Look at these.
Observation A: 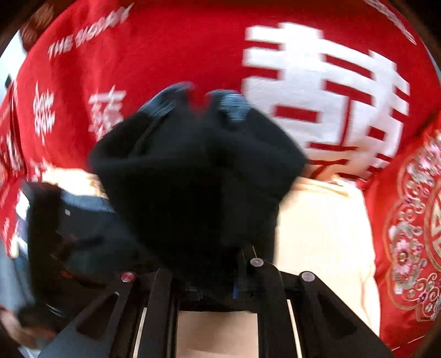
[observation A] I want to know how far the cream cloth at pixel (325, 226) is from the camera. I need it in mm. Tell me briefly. Roughly 252 mm from the viewpoint.
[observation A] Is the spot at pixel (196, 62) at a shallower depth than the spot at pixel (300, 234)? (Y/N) Y
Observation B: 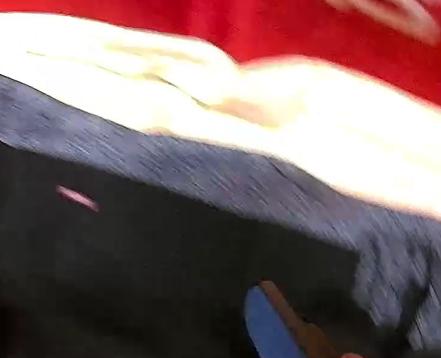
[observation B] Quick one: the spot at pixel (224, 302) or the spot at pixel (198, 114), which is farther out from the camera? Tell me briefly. The spot at pixel (198, 114) sits farther back.
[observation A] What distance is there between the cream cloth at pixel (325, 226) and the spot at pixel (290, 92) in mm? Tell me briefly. They're about 232 mm apart.
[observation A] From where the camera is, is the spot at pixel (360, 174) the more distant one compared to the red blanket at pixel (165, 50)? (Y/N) Y
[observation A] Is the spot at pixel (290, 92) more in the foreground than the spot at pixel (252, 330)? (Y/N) N
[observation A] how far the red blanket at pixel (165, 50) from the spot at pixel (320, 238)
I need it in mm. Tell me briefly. My estimate is 412 mm.
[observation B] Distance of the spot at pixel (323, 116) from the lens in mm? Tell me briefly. Looks like 248 mm.
